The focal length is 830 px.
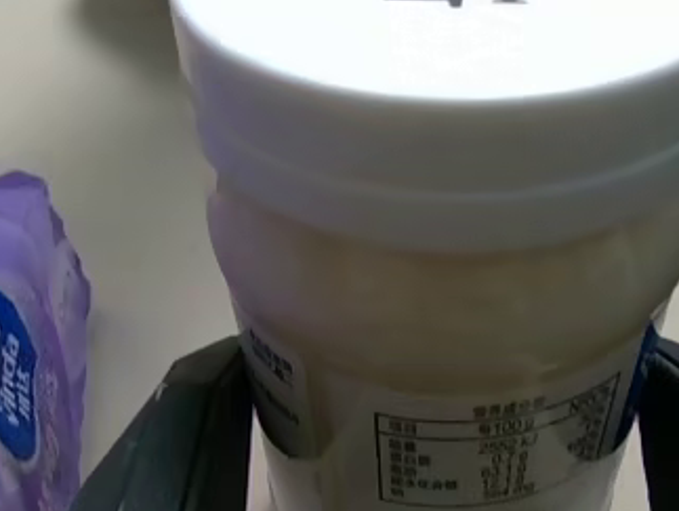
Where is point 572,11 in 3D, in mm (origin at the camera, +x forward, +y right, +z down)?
(70, 19, -20)

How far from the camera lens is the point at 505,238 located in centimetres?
6.7

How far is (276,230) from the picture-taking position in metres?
0.075

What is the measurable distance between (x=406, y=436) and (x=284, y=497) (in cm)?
3.4

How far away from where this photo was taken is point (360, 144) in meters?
0.064

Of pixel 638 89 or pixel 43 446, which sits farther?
pixel 43 446

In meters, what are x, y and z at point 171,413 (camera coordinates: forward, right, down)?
(0.090, -0.018, 0.017)

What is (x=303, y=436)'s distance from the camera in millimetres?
93

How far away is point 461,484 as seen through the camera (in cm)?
8.8

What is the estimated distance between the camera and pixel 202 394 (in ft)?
0.308

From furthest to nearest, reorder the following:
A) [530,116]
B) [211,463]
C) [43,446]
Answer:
[43,446]
[211,463]
[530,116]

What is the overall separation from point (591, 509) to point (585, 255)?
4.9 centimetres

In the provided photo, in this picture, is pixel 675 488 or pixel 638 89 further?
pixel 675 488

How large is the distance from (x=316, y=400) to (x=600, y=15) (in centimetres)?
4.6

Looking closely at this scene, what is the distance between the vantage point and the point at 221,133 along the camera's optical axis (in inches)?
2.87

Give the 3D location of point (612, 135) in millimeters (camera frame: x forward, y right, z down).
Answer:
(63, 21, -9)

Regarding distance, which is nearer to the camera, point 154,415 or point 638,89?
point 638,89

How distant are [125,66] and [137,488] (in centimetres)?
22.0

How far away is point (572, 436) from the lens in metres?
0.086

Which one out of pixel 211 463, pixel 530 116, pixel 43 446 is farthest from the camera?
pixel 43 446

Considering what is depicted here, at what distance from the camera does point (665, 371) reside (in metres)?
0.095

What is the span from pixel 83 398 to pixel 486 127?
117mm

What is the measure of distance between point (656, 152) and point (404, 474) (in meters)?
0.043
